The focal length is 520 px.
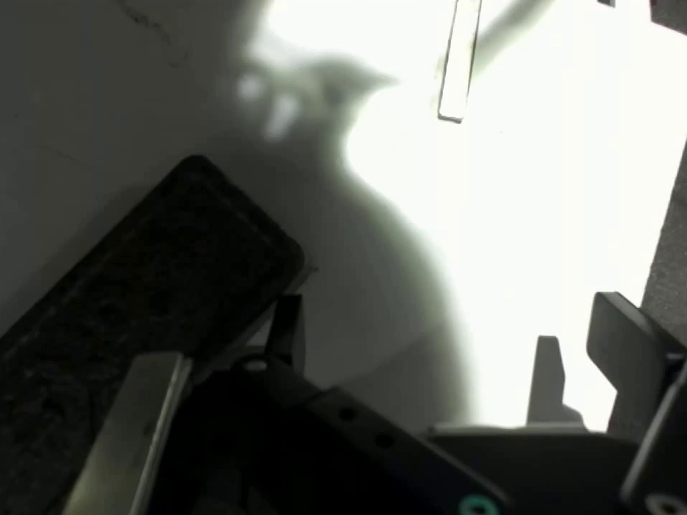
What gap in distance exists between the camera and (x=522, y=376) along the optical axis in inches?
6.93

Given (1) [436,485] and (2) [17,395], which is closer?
(1) [436,485]

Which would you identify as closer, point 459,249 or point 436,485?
point 436,485

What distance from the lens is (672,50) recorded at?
19.7 centimetres

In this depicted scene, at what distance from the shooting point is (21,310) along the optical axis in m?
0.176

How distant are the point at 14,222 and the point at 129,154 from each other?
44mm

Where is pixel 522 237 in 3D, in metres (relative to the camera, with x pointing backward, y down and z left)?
(-0.184, -0.007, -0.063)

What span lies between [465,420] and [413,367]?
24mm

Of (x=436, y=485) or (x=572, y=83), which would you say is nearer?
(x=436, y=485)

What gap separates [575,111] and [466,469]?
0.159 metres

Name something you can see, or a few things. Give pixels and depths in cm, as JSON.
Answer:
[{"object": "desk", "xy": [542, 215], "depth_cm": 18.6}, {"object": "block", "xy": [113, 286], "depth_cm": 16.2}]

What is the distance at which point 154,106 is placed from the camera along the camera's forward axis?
0.190 m

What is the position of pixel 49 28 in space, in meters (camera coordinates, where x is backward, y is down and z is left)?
(-0.194, -0.084, 0.107)

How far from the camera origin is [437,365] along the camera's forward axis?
17.6 cm

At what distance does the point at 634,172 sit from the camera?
18.9 centimetres

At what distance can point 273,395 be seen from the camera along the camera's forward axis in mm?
102

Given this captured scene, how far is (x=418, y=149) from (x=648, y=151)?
0.277 ft

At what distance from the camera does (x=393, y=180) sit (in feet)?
0.614
